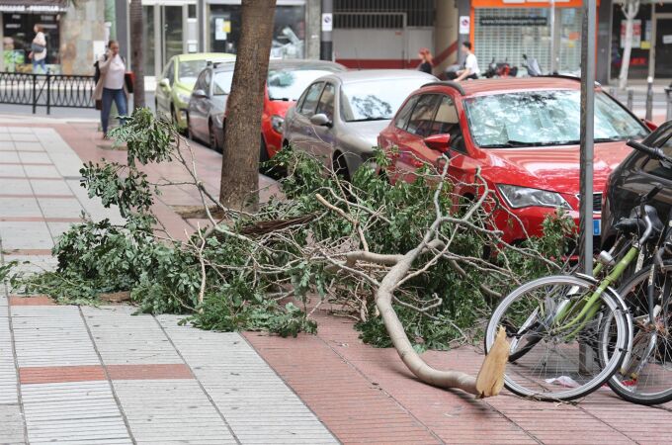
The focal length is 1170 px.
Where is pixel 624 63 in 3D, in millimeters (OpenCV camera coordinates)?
(10129, -5577, 41000)

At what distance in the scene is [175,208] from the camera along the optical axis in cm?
1294

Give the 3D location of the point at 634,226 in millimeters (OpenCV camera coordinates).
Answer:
(1585, 24, 6184)

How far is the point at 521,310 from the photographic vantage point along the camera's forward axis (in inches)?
245

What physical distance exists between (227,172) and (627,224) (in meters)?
5.69

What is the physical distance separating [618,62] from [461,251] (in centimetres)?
3804

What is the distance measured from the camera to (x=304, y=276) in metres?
7.42

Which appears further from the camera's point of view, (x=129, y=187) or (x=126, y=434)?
(x=129, y=187)

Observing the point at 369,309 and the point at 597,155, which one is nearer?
the point at 369,309

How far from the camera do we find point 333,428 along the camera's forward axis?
215 inches

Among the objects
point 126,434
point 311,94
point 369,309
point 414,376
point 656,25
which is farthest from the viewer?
point 656,25

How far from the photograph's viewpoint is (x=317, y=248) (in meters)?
7.73

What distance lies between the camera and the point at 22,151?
18.3 metres

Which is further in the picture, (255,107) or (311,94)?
(311,94)

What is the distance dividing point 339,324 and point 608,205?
1.91 m

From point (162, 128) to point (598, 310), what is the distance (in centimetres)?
397

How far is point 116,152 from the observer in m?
19.0

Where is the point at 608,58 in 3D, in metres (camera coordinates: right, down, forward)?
(9.97, -5.99, 42.72)

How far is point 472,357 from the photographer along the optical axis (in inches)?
274

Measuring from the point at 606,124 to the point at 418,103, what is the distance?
1918 mm

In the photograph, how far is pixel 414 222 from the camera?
780 centimetres

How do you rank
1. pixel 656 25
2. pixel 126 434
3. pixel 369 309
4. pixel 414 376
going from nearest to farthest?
pixel 126 434, pixel 414 376, pixel 369 309, pixel 656 25

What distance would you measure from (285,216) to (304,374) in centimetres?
241
